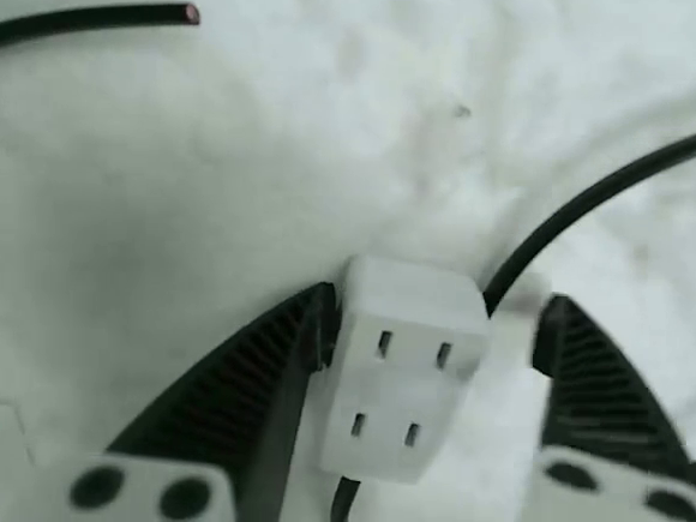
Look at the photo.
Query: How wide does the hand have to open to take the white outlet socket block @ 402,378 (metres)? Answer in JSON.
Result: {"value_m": 0.032}
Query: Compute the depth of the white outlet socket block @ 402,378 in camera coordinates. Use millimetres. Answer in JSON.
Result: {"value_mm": 126}
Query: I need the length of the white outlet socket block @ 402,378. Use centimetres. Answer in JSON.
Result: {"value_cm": 5.7}
